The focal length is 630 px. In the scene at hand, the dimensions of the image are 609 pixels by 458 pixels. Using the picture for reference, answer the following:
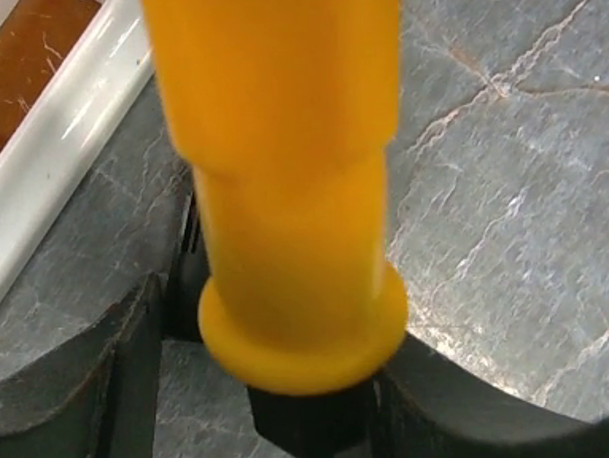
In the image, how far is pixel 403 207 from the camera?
16.3 cm

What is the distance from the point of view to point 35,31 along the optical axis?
0.14m

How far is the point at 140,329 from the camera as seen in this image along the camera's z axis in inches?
4.87

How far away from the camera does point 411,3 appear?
166 millimetres

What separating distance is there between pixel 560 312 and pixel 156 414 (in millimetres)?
107

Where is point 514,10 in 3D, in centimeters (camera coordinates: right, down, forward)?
(5.6, -5.9, 17.1)

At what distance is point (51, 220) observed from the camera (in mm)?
139

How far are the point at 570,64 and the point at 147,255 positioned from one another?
0.405 feet

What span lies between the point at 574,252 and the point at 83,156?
127 millimetres

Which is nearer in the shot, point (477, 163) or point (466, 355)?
point (466, 355)

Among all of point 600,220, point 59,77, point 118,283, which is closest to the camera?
point 59,77

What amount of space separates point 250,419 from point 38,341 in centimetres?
6.8

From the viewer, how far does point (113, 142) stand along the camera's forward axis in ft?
0.49

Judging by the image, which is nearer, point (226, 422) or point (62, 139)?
point (62, 139)

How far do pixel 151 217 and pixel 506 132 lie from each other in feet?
0.31

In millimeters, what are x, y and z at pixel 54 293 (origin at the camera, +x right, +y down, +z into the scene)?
(-60, 16, 147)

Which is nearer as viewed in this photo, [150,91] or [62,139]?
[62,139]

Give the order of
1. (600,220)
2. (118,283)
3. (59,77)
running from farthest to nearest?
(600,220)
(118,283)
(59,77)

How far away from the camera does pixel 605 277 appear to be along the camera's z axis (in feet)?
0.56

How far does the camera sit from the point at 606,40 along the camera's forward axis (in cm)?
17.5

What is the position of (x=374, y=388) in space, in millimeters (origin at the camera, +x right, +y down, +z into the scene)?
(11, 26, 102)

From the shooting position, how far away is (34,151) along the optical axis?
0.422 feet

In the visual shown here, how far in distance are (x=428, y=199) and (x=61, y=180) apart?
91 millimetres
